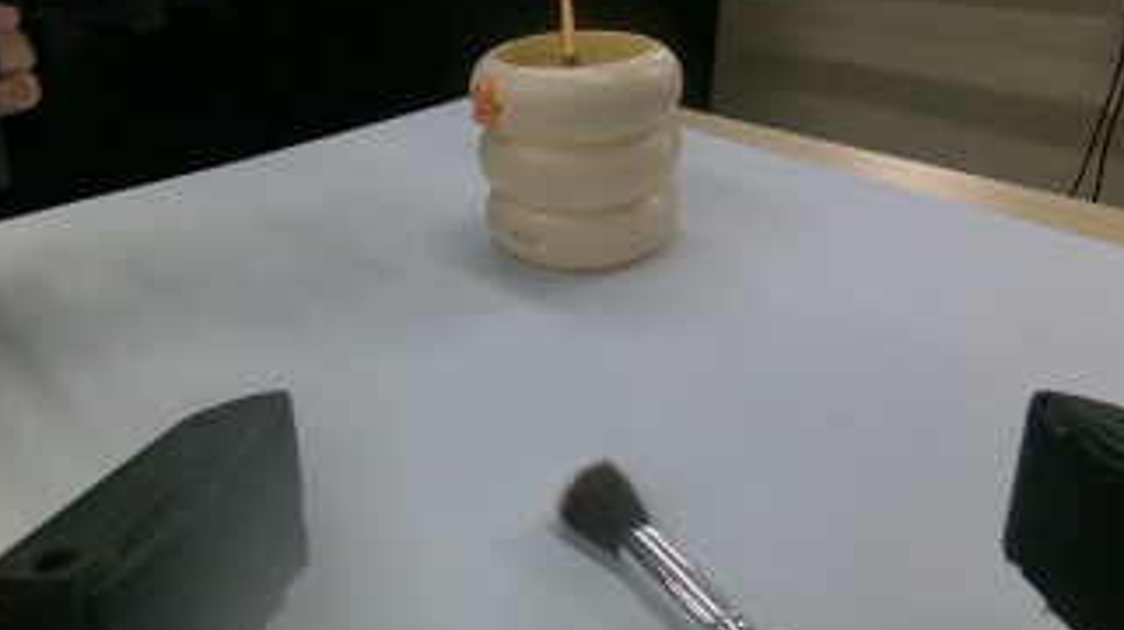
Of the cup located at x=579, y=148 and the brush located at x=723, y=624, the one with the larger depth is the cup.
